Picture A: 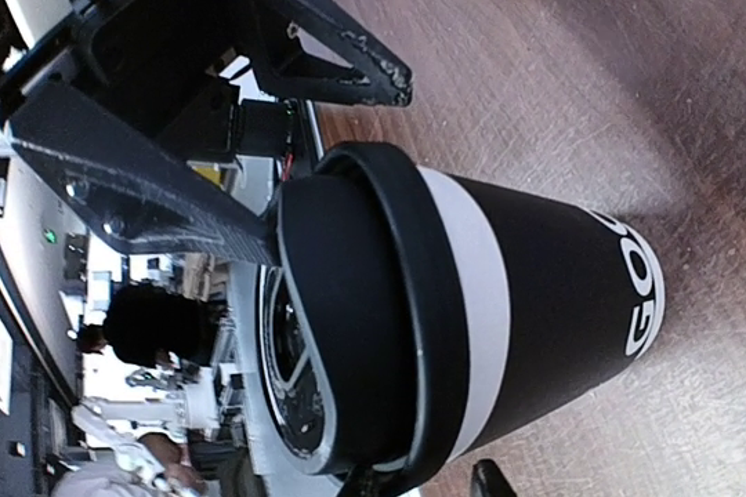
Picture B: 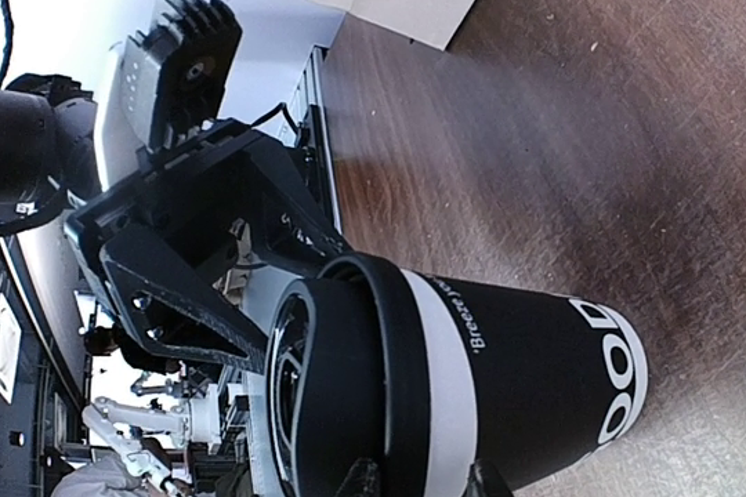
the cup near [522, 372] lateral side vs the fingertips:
Right
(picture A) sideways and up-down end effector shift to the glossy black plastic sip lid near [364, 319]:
1.2 centimeters to the left, 3.8 centimeters up
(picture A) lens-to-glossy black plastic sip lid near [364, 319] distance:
8.5 centimeters
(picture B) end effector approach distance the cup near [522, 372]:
3.0 centimeters
